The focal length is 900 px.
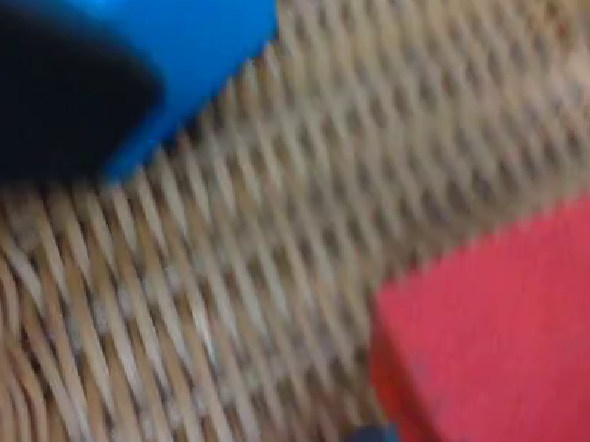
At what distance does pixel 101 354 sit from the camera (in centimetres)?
17.7

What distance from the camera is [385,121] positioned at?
0.194m

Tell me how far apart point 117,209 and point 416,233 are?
0.205ft

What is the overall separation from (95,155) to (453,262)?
70mm

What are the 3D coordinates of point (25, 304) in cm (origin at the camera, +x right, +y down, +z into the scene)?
(-5.4, 1.7, 18.1)

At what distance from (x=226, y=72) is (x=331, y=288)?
52mm

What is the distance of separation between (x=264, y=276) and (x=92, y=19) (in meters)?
0.063

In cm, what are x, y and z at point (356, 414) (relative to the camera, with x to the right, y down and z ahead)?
(1.2, 3.7, 17.1)

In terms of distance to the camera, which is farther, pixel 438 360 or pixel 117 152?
pixel 117 152

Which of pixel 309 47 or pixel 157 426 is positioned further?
pixel 309 47

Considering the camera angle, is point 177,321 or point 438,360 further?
point 177,321

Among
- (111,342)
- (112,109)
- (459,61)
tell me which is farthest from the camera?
(459,61)

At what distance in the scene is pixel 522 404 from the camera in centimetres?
11.8

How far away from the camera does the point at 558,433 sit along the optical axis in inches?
4.56

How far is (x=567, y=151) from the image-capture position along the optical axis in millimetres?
189

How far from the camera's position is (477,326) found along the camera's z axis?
123 millimetres

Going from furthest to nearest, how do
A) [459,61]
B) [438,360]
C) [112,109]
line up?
[459,61], [112,109], [438,360]

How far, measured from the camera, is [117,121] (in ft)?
0.523

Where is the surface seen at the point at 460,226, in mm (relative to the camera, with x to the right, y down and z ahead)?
(34, 1, 184)

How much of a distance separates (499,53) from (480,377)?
10.0 centimetres

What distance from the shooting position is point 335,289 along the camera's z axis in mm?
180

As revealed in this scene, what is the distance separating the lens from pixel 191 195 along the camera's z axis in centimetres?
18.9

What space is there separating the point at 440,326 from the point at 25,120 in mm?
68
